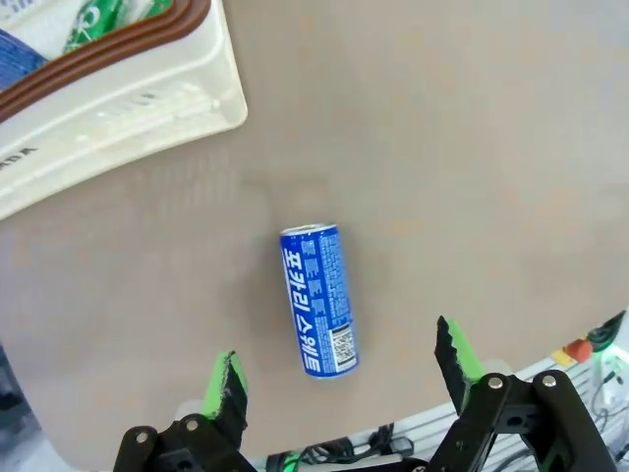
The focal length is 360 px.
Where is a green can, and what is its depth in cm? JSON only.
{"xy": [97, 23], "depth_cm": 24.8}
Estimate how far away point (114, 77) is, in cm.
13.0
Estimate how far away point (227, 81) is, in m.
0.20
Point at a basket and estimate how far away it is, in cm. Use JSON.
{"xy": [128, 103], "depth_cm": 16.4}
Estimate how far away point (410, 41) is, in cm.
32.3
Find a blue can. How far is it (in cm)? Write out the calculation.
Location: (320, 298)
Edge pixels: (291, 306), (349, 296)
Size in the image = sqrt((349 - 291)**2 + (306 - 296)**2) = 59 px
Physical size ~ 5.0 cm
Depth = focal length * physical size / size in the image = 360 * 5.0 / 59 = 30.5 cm
